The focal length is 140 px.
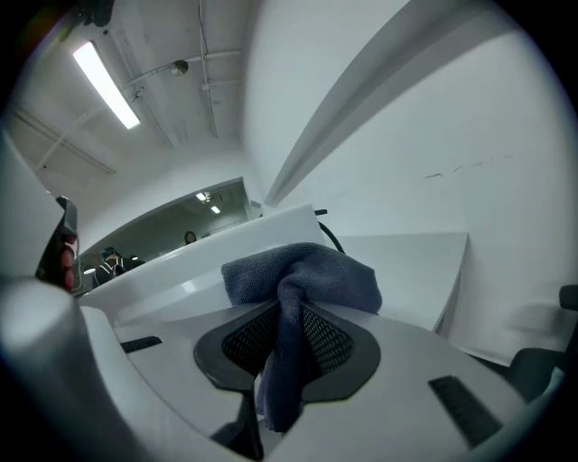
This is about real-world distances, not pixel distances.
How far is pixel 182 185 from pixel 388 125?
2839 mm

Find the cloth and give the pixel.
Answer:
[298, 275]

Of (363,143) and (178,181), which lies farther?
(178,181)

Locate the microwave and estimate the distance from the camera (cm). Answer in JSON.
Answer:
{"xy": [181, 271], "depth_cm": 11.9}

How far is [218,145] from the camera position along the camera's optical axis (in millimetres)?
2221

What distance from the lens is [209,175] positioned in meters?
2.173

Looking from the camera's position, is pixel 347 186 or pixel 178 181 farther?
pixel 178 181

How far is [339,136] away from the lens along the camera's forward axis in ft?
2.218

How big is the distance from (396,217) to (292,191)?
1.181 m

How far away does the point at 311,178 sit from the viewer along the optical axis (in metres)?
1.114

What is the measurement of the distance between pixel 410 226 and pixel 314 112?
0.722m

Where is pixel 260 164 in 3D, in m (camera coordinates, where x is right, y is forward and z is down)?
(-0.391, 1.706, -0.883)

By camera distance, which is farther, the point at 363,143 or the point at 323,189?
the point at 323,189

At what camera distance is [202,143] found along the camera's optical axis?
2120 mm

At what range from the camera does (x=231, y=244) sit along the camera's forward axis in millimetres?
126

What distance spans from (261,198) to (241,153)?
3.331 feet

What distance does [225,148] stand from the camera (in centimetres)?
226.8

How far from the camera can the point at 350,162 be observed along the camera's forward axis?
27.12 inches

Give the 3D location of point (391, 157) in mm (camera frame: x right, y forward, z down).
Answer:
(443, 467, -316)
